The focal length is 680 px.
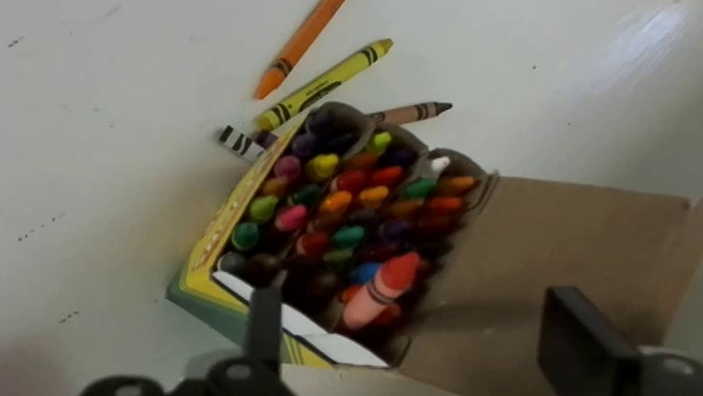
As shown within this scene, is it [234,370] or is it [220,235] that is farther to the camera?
[220,235]

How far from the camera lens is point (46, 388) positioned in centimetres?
26.6

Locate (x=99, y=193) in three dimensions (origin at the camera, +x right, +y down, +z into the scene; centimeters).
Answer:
(-10.9, -0.2, 28.9)

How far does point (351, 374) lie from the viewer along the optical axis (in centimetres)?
32.1

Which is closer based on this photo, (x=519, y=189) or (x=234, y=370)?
(x=234, y=370)

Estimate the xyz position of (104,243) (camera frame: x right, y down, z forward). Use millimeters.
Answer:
(-106, 19, 286)

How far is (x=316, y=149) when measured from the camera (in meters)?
0.238

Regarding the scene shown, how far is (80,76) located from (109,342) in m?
0.117

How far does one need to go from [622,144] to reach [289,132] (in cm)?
25.1

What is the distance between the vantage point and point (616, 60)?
43.0 cm

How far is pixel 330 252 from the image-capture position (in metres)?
0.216

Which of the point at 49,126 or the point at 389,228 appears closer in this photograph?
the point at 389,228

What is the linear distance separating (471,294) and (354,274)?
0.036m

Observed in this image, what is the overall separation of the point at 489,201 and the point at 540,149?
0.611ft

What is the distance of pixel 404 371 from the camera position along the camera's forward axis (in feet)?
0.632

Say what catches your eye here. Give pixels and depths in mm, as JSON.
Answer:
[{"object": "pinkish-red crayon", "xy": [379, 293], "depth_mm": 195}]

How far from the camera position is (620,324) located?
0.176 m

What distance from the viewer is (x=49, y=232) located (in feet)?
0.911
